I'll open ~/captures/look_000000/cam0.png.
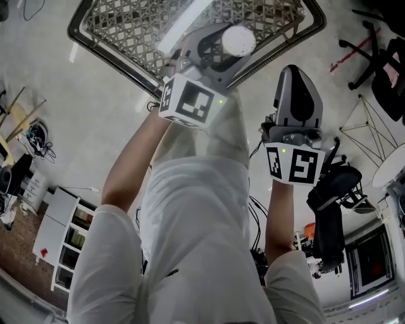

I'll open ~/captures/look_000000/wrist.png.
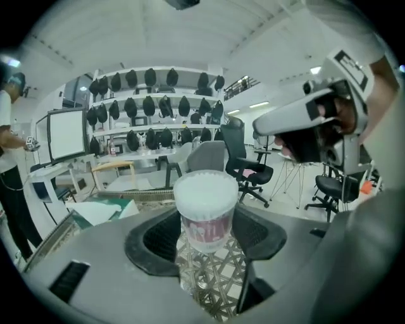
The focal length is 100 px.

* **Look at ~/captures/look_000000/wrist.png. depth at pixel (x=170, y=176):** 3.0 ft.
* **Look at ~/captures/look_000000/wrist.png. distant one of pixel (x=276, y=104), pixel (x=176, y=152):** Pixel (x=276, y=104).
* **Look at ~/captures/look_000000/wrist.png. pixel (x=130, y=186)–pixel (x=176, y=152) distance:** 3.1 ft.
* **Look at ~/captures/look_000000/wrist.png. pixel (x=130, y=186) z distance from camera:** 4.1 ft.
